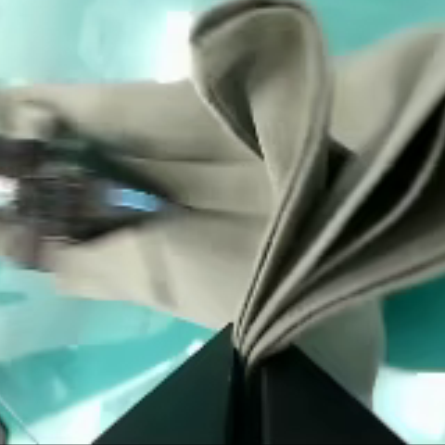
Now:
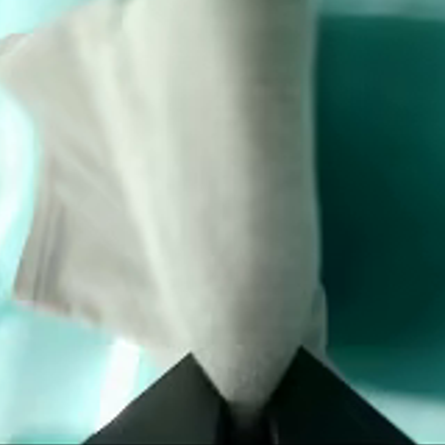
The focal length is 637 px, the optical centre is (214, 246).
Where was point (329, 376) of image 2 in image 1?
on the gripper
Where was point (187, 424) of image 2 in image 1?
on the gripper
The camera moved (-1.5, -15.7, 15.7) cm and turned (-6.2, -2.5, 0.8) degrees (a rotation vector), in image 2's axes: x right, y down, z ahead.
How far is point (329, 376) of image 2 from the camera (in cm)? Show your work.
Match in image 1: it moves with the camera, so can't triangulate
Depth by eye ≈ 13.3 cm
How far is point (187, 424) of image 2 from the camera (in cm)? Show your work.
Match in image 1: it moves with the camera, so can't triangulate
Depth by eye ≈ 11.1 cm
